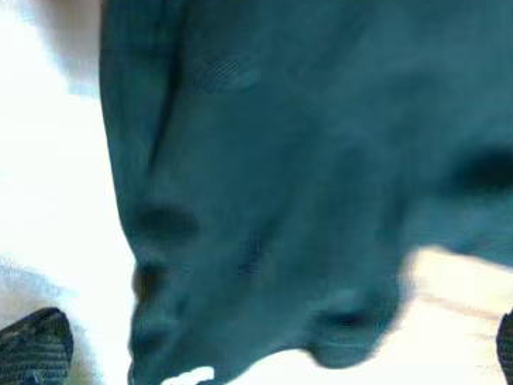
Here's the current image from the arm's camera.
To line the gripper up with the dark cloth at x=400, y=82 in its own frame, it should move 1.8 inches to the right and 1.0 inches up.
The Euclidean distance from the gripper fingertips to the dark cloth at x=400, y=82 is 4.5 inches.
